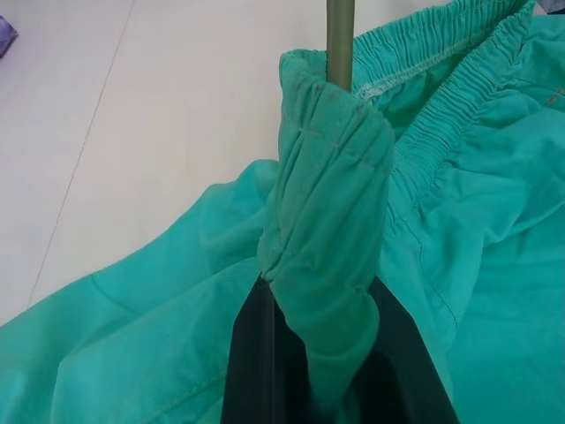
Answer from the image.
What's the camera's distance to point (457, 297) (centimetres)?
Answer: I'd estimate 10.3 centimetres.
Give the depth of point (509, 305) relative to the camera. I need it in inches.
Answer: 4.4 inches or so.
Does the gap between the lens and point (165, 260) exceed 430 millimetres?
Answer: No.
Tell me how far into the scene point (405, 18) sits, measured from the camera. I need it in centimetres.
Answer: 11.0 centimetres.
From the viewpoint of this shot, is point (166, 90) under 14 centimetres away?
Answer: No.
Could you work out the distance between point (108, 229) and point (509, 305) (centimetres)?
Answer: approx 23.2 centimetres
